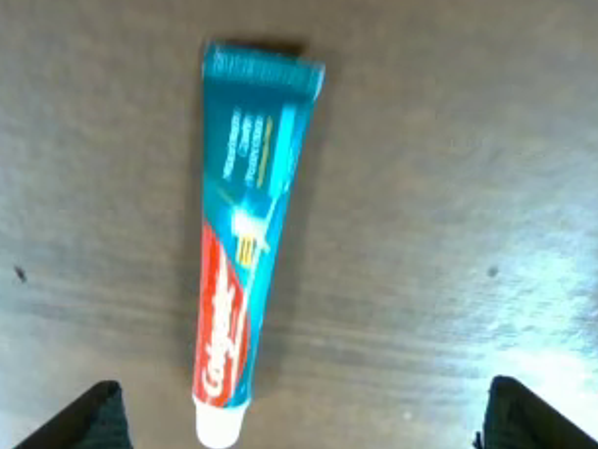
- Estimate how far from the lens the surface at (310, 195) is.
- It's roughly 20.6 centimetres from the lens.
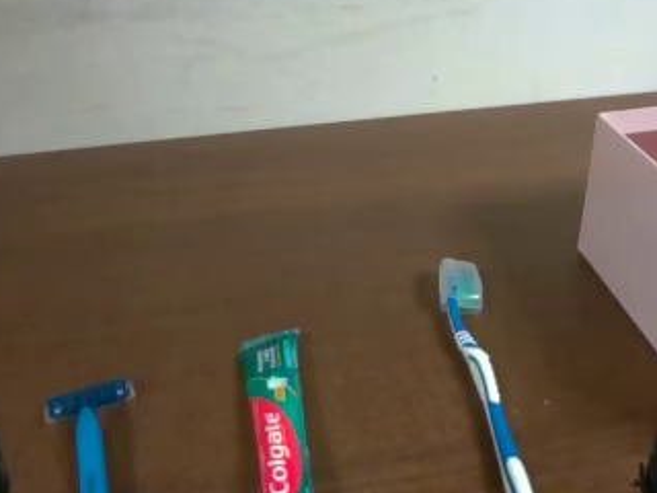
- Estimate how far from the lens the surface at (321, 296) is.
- It's roughly 39.9 centimetres from the lens.
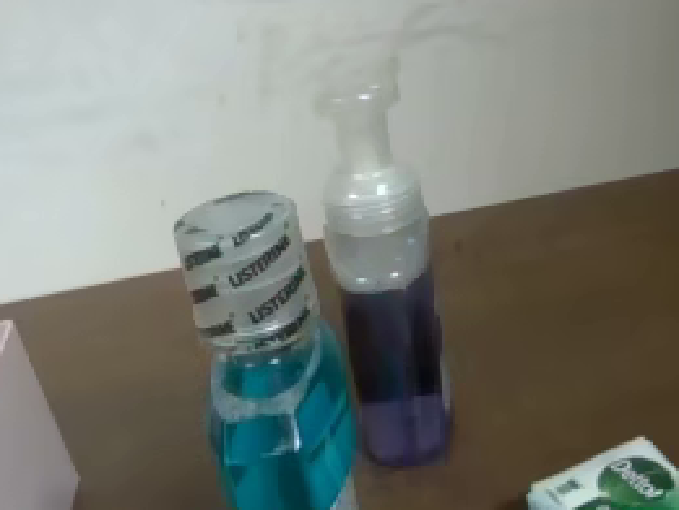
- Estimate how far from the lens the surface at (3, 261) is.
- It's roughly 62.7 centimetres from the lens.
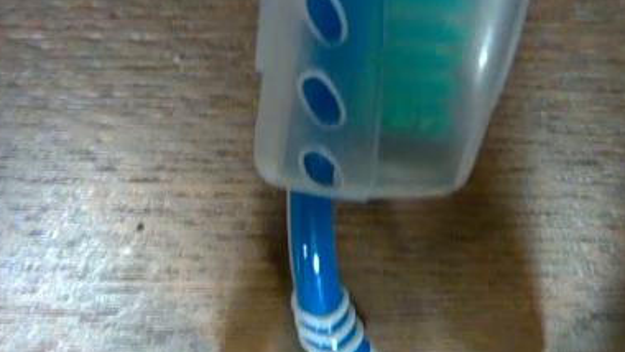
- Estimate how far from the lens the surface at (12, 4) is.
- It's roughly 6.6 centimetres from the lens.
